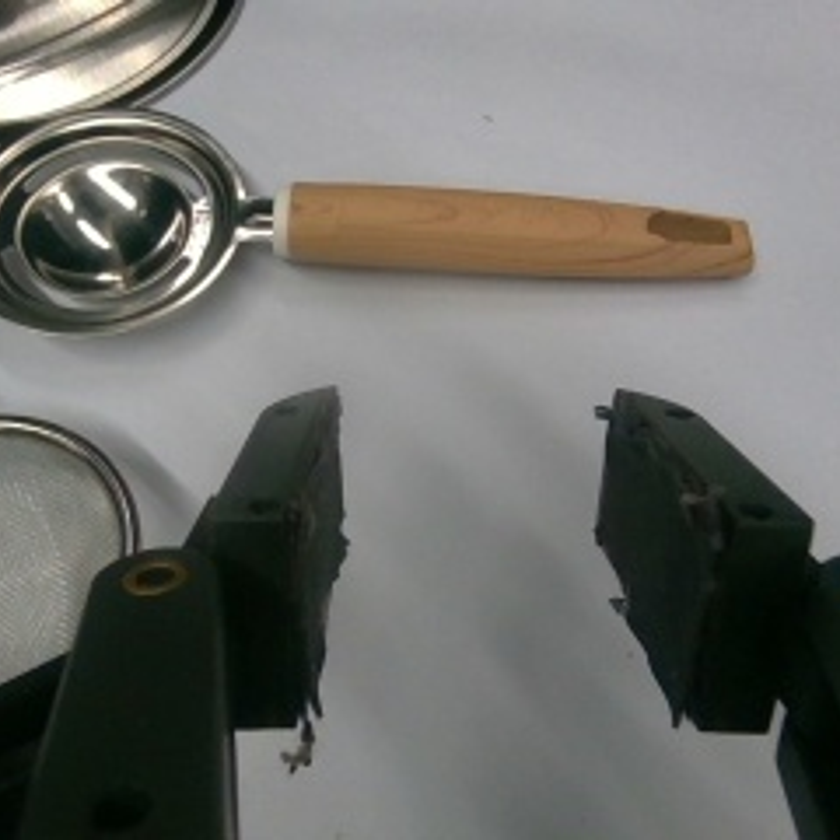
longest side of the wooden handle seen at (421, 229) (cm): 11.9
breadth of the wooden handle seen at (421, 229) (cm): 2.0
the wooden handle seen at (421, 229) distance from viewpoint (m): 0.187
